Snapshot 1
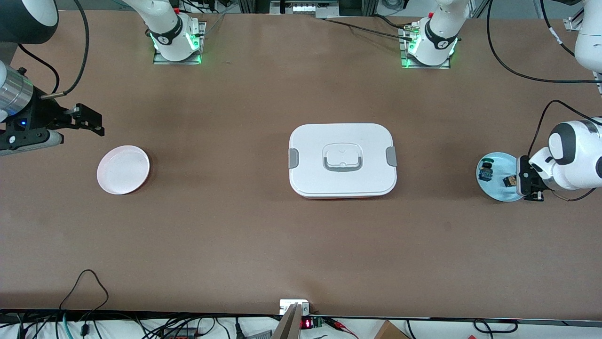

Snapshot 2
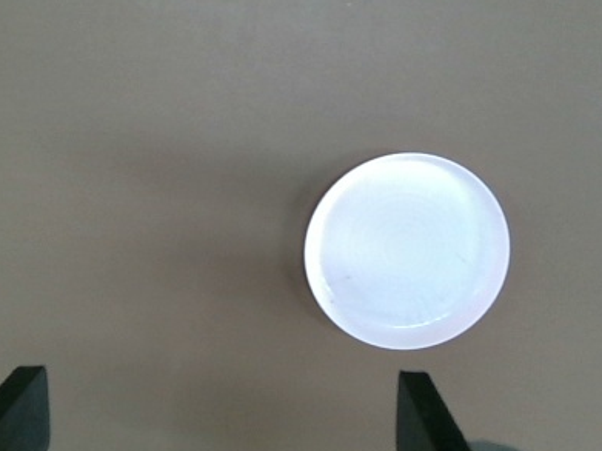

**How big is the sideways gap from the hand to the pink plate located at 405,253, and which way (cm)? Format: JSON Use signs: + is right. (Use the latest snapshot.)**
{"right_cm": 14.3}

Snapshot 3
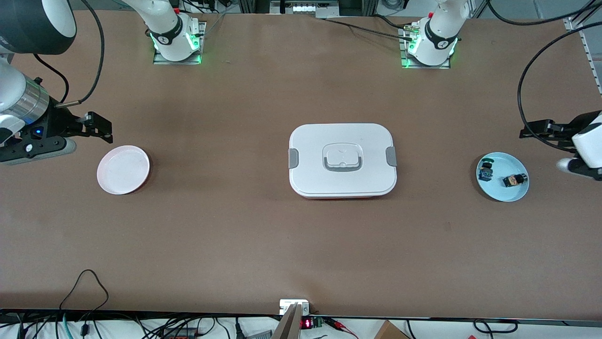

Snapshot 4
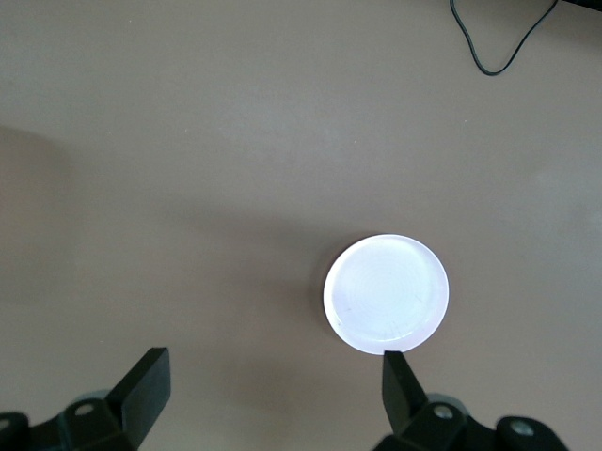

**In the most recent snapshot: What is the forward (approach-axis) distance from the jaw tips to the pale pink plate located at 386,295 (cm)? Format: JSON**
{"result_cm": 37.6}

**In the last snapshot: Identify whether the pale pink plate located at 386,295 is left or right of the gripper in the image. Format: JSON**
{"result": "right"}

